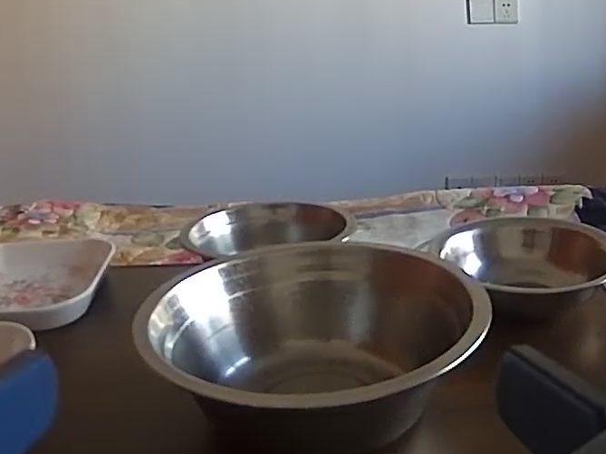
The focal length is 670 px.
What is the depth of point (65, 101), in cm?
223.8
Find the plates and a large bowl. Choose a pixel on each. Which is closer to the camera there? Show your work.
Plates: at (16, 283), depth ≈ 50.9 cm
Large bowl: at (311, 337), depth ≈ 37.9 cm
Compare the depths: 37.9 < 50.9
Closer: large bowl
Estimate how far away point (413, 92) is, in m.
2.115
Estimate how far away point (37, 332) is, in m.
0.430
